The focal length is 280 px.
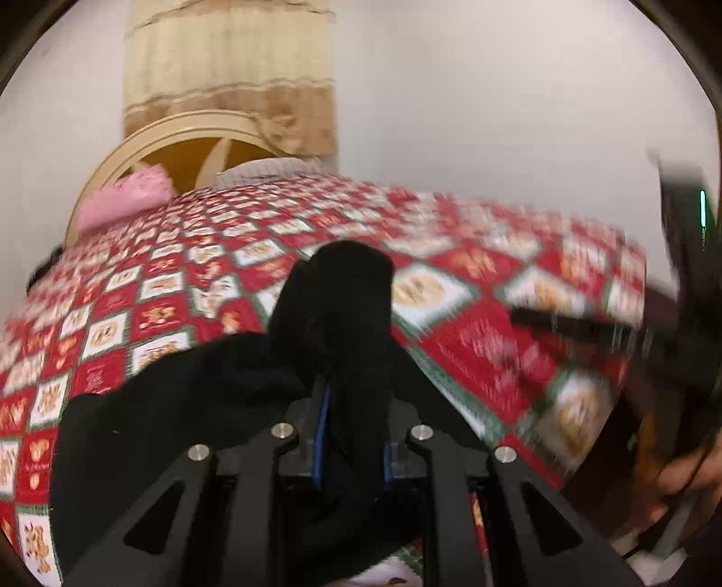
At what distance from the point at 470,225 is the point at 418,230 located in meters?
0.099

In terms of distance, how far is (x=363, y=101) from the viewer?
1.698 meters

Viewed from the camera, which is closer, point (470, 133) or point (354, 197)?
point (354, 197)

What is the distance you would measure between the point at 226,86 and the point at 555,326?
2.055m

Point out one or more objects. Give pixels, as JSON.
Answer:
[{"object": "black pants", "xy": [217, 389]}]

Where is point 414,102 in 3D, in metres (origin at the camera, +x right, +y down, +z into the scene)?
(0.401, -1.354, 1.424)

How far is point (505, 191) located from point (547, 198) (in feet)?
0.812

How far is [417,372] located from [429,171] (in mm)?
1748

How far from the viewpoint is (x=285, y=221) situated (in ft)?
1.969

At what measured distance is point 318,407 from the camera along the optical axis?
0.087 m

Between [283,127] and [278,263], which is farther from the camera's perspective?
[283,127]

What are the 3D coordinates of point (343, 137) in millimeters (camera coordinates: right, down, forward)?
(-74, -1276, 1787)

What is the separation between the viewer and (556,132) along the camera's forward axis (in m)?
0.823

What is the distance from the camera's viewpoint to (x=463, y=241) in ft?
1.157

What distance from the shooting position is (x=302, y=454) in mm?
68

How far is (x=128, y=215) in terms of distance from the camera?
96.3 cm

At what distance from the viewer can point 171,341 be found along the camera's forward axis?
0.262 metres

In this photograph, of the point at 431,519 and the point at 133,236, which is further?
the point at 133,236
